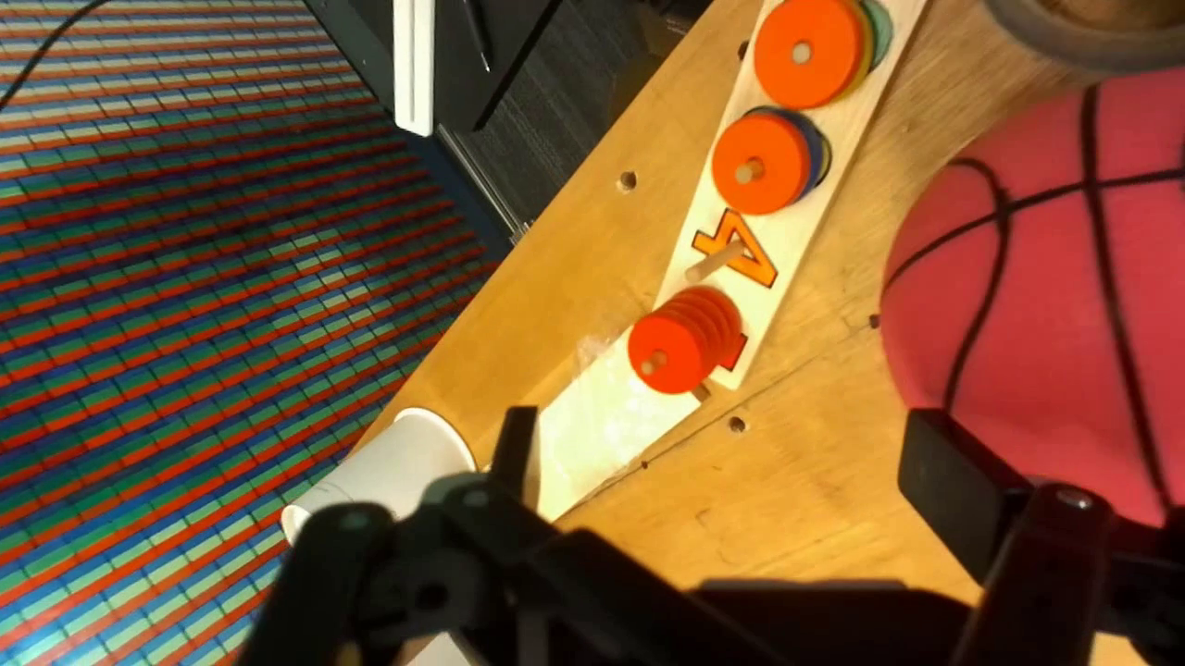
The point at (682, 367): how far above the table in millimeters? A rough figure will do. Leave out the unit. 56
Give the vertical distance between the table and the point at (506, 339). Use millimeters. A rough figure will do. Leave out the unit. 0
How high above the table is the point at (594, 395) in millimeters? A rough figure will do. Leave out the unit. 21
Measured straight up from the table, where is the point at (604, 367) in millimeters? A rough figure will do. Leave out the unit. 19
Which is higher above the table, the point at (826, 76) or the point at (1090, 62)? point at (826, 76)
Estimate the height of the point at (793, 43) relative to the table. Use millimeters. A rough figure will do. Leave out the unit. 35
